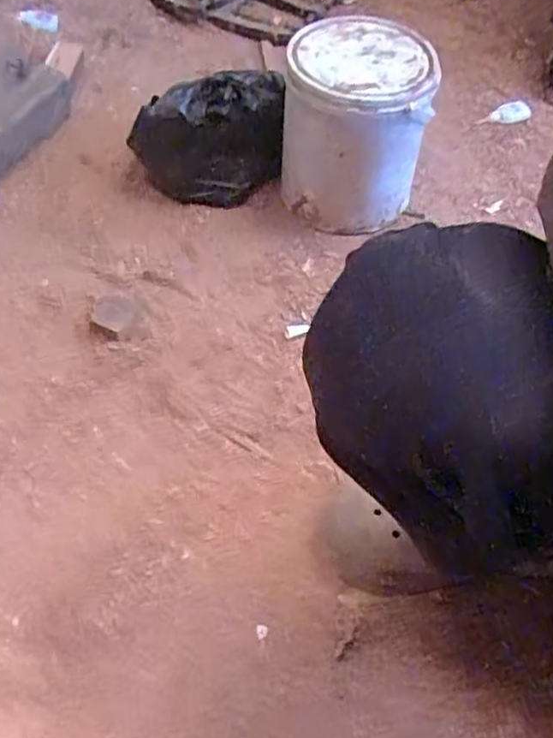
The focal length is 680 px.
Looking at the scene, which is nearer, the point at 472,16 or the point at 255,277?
the point at 255,277

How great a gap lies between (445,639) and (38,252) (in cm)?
63.4

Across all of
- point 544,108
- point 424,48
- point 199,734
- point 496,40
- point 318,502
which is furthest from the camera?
point 496,40

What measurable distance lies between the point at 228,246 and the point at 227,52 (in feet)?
1.653

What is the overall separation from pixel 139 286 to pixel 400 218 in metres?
0.358

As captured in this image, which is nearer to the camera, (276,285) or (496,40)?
(276,285)

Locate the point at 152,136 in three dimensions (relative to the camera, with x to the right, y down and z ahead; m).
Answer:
(-0.149, -0.280, 0.815)

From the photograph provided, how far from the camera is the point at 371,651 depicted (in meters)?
0.589

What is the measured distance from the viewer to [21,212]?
2.799 ft

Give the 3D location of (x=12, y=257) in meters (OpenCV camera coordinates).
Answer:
(-0.323, -0.137, 0.833)

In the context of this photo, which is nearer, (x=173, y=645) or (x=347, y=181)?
(x=173, y=645)

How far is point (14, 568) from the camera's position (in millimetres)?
624

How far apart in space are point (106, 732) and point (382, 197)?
652mm

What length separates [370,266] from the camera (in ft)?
0.975

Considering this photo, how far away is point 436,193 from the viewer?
3.211 ft

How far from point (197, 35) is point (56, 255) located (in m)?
0.528

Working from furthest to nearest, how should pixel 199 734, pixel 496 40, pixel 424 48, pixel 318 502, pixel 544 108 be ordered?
pixel 496 40 → pixel 544 108 → pixel 424 48 → pixel 318 502 → pixel 199 734

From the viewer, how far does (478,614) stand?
0.598 meters

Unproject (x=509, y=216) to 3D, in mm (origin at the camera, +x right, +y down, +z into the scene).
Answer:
(328, -215, 958)

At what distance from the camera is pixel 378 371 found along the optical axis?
0.322 m

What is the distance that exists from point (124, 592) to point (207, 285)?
1.238ft

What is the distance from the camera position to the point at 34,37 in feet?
3.605

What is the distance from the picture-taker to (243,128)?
0.849 m
